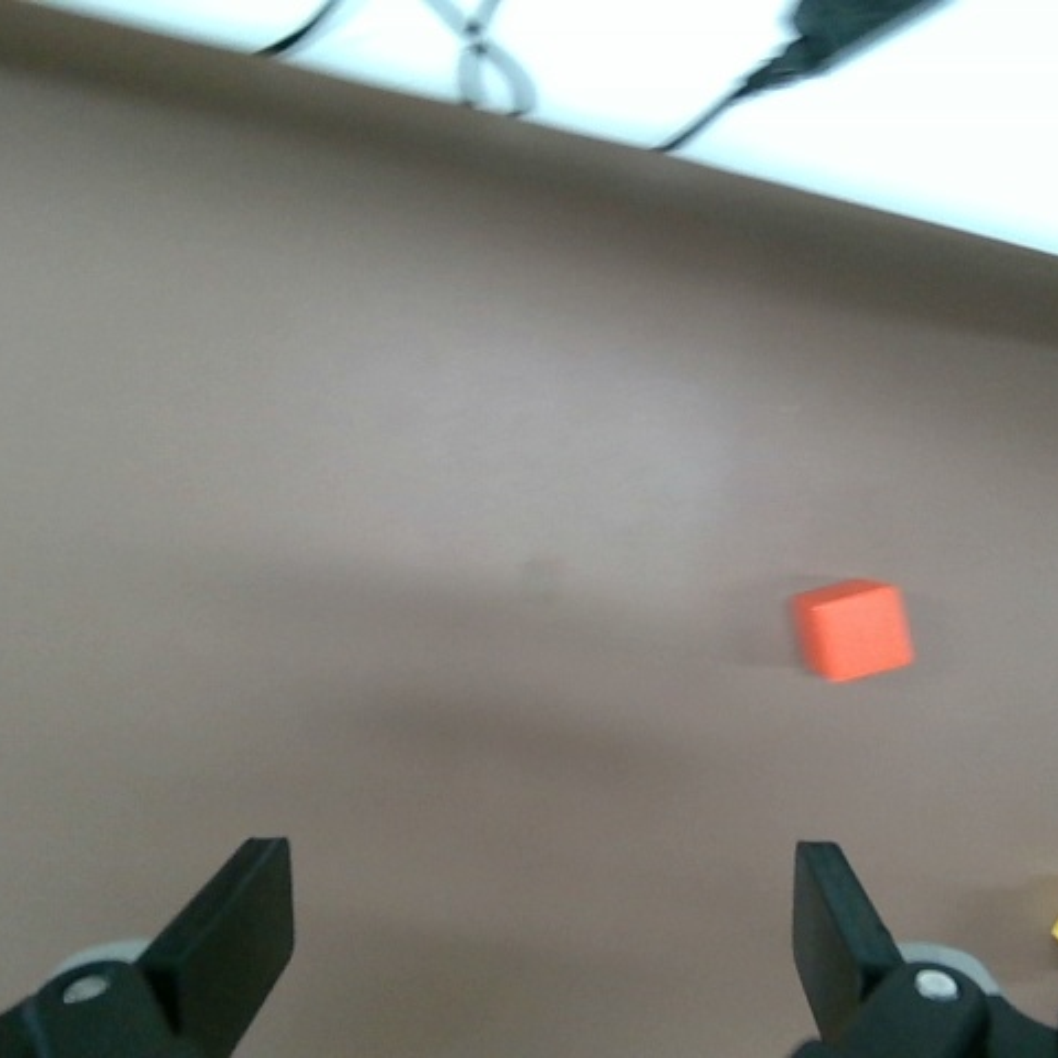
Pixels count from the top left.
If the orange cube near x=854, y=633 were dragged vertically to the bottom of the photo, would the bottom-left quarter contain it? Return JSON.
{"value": "no"}
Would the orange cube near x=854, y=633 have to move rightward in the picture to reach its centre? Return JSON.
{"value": "no"}
